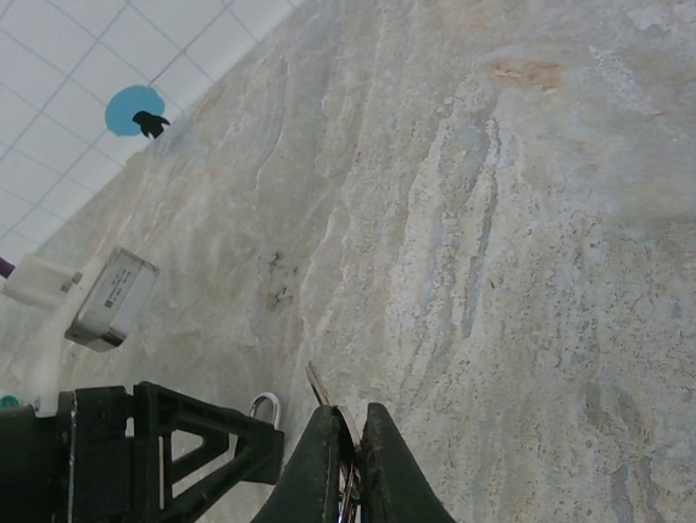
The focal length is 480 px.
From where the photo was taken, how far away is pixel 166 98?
0.613 metres

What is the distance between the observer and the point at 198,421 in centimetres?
21.4

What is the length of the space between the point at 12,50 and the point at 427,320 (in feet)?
1.902

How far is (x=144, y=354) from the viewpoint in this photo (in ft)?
1.319

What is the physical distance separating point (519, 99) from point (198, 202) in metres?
0.308

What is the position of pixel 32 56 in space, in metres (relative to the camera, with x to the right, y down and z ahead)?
(-0.369, -0.239, 0.543)

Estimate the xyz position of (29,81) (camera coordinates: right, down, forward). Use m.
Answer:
(-0.385, -0.218, 0.563)

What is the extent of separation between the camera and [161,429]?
0.642 ft

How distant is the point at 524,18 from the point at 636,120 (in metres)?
0.115

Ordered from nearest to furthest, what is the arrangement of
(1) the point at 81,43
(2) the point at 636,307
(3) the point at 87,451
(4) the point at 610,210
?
1. (3) the point at 87,451
2. (2) the point at 636,307
3. (4) the point at 610,210
4. (1) the point at 81,43

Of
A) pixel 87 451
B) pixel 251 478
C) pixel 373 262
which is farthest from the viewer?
pixel 373 262

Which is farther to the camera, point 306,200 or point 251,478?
point 306,200

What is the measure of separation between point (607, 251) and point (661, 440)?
0.257 feet

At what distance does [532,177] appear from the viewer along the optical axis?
248 mm

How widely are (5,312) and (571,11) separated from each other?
0.782 metres

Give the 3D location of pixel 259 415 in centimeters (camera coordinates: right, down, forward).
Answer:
(-5.5, 9.4, 29.2)

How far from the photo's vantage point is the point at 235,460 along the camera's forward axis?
232 millimetres

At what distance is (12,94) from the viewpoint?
1.873ft

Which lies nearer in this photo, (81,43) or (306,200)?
(306,200)

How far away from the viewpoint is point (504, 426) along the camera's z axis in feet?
0.671

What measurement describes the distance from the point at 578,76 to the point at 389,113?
12.7 cm

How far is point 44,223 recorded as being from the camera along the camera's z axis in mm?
731

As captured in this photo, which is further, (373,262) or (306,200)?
(306,200)
